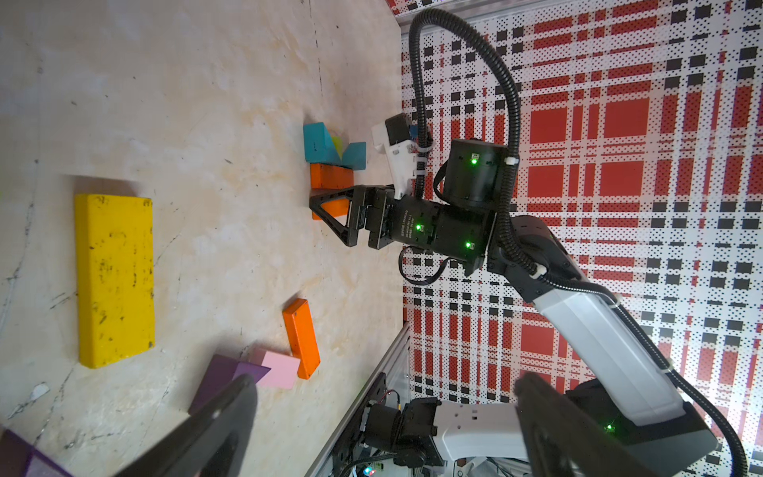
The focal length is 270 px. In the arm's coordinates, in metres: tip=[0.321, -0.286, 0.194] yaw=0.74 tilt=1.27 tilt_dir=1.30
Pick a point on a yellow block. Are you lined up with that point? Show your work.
Yellow block: pixel (115, 280)
Where the gripper would land, going straight down: (116, 339)
Offset right in the picture ≈ -0.002 m
Offset up in the picture ≈ 0.032 m
Picture right, in the arm's axes = (cos(yaw), sin(yaw)) = (cos(0.74), sin(0.74)) = (0.738, 0.674)
Picture up, in the arm's axes = (-sin(yaw), cos(yaw)) = (-0.674, 0.738)
Move = offset right × picture right + offset up × picture up = -0.002 × (0.738, 0.674) + 0.032 × (-0.674, 0.738) = (-0.023, 0.022) m
New position = tip + move = (0.321, -0.286) + (-0.023, 0.022) = (0.298, -0.264) m
Distance to move = √((-0.023)² + 0.022²) = 0.032 m
Lined up (within 0.02 m)? 0.032 ≥ 0.02, so no
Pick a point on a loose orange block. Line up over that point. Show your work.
Loose orange block: pixel (301, 338)
Where the gripper would land, going straight down: (116, 339)
Offset right in the picture ≈ 0.166 m
Offset up in the picture ≈ -0.045 m
Picture right, in the arm's axes = (cos(yaw), sin(yaw)) = (cos(0.74), sin(0.74)) = (0.738, 0.674)
Picture up, in the arm's axes = (-sin(yaw), cos(yaw)) = (-0.674, 0.738)
Move = offset right × picture right + offset up × picture up = 0.166 × (0.738, 0.674) + (-0.045) × (-0.674, 0.738) = (0.153, 0.079) m
New position = tip + move = (0.321, -0.286) + (0.153, 0.079) = (0.474, -0.207) m
Distance to move = √(0.153² + 0.079²) = 0.172 m
Already lined up (within 0.02 m)? 0.172 ≥ 0.02, so no
